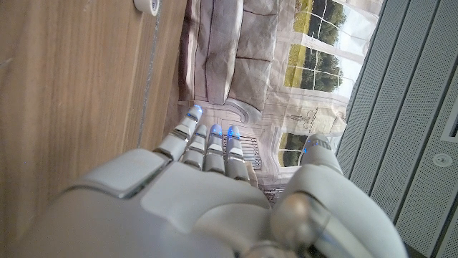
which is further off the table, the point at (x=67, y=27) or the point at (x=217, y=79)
the point at (x=217, y=79)

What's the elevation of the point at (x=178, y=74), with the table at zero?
1.7 cm

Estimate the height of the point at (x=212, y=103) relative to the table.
16.3 cm

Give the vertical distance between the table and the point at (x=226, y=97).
21.9 cm

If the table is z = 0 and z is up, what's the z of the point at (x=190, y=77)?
6.4 cm

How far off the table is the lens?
13.4 cm

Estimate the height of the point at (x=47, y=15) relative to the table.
0.0 cm

